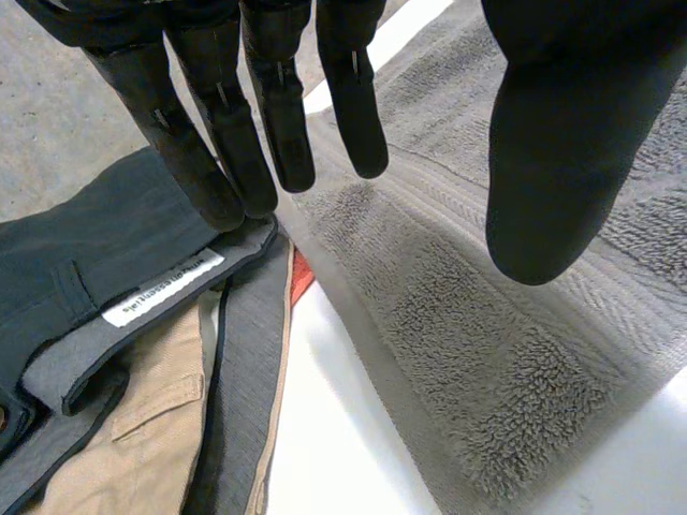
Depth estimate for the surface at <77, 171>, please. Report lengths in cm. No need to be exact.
~54 cm.
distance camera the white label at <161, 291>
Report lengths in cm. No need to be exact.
~24 cm.
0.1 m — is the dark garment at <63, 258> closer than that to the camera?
No.
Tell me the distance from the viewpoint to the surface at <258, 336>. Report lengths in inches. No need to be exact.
~10 in.
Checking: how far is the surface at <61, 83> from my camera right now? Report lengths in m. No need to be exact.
~0.49 m.
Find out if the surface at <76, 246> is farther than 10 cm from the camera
Yes.
